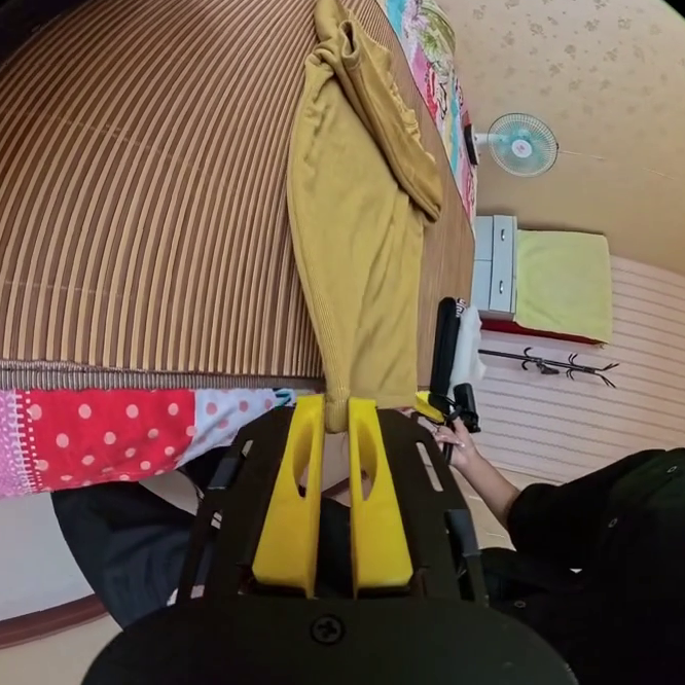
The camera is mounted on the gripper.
* **the spot at pixel (435, 381) depth (inches):** 31.4
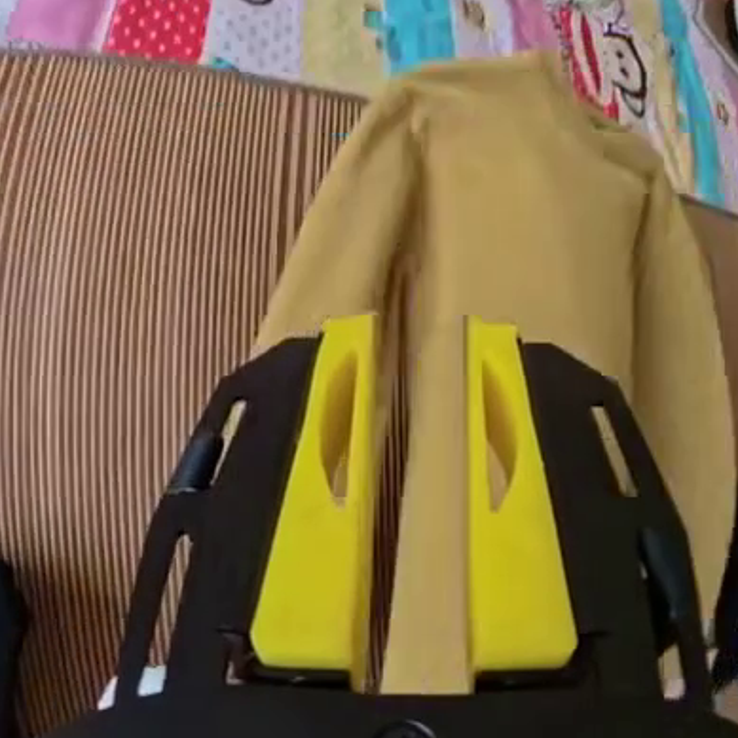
* **the spot at pixel (33, 429) depth (inches):** 15.2
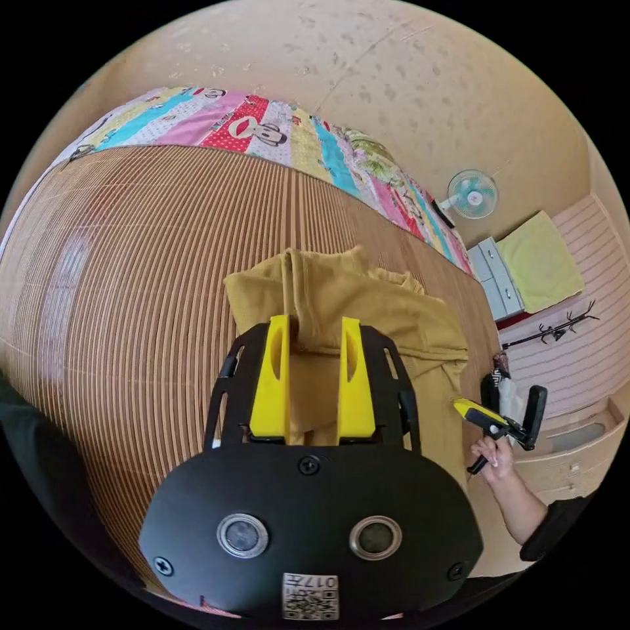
* **the spot at pixel (422, 417) depth (inches):** 9.8
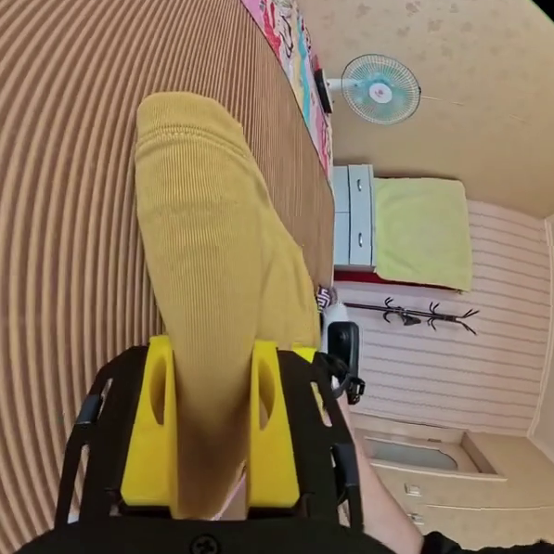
* **the spot at pixel (378, 368) depth (inches):** 84.9
